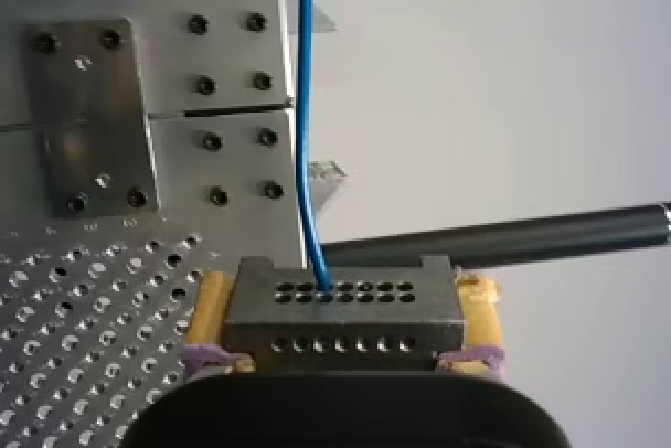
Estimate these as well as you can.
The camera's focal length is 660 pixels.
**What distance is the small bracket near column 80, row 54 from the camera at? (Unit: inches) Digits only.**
13.0

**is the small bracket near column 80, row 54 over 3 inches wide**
Nope.

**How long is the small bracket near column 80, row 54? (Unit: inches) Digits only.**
3.8

